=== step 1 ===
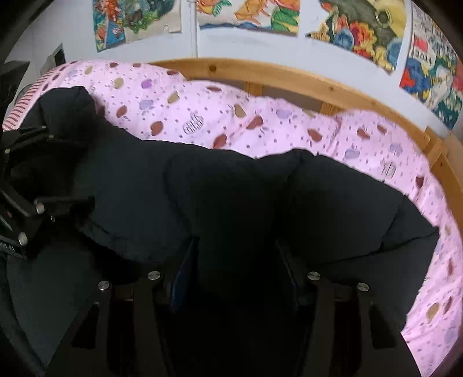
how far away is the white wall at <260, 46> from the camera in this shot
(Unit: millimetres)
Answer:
319
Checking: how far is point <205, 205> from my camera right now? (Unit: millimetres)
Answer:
103
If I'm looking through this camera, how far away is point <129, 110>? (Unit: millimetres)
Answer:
183
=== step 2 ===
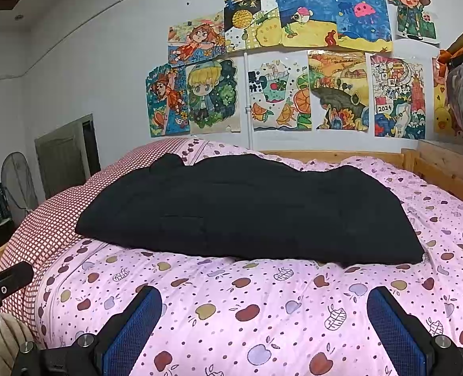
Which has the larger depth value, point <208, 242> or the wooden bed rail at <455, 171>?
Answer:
wooden bed rail at <455, 171>
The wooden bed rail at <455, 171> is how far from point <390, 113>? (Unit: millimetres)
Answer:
442
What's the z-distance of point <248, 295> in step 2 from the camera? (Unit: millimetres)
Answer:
209
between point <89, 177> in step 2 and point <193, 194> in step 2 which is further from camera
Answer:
point <89, 177> in step 2
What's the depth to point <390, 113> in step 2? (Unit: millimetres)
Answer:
868
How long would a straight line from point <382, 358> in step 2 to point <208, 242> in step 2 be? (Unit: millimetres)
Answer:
233
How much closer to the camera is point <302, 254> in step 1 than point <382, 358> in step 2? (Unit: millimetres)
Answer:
30
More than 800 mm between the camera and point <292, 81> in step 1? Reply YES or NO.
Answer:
NO
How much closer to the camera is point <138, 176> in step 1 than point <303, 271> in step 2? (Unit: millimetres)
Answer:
132
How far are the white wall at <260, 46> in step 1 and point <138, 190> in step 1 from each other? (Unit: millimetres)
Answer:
435
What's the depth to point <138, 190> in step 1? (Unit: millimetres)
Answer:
111
